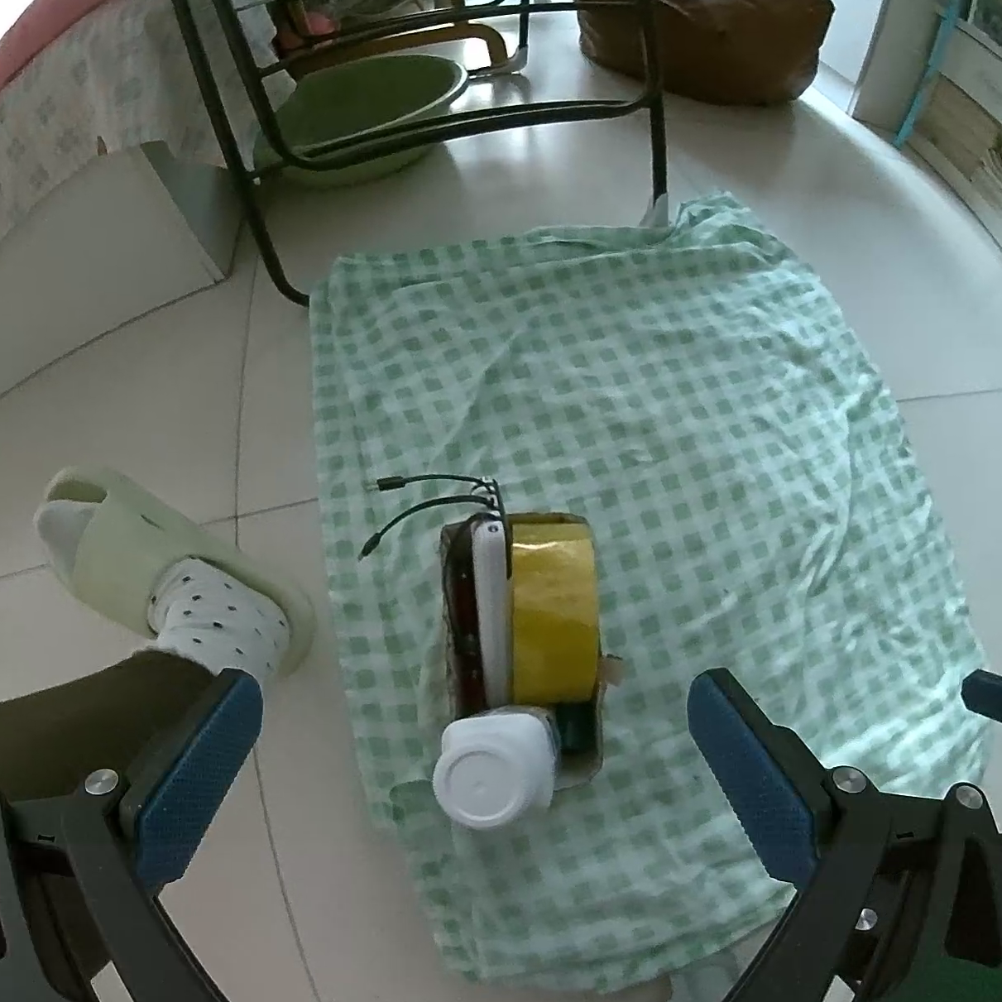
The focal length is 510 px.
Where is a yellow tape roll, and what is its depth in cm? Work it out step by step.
Position in the image: (556, 596)
Endpoints: (511, 610), (598, 609)
Size in the image = √((598 - 511)² + (610 - 609)²) = 87 px
True size ≈ 4.6 cm
Depth = focal length × true size / size in the image = 510 × 4.6 / 87 = 27.0 cm
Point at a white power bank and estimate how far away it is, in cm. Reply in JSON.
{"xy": [486, 536], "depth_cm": 25.3}
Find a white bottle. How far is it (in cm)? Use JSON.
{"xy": [496, 768], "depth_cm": 18.2}
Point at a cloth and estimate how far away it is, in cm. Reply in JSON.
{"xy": [675, 387], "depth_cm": 44.6}
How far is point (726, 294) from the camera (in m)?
0.47
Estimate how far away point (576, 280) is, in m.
0.48
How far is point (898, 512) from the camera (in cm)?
37.8
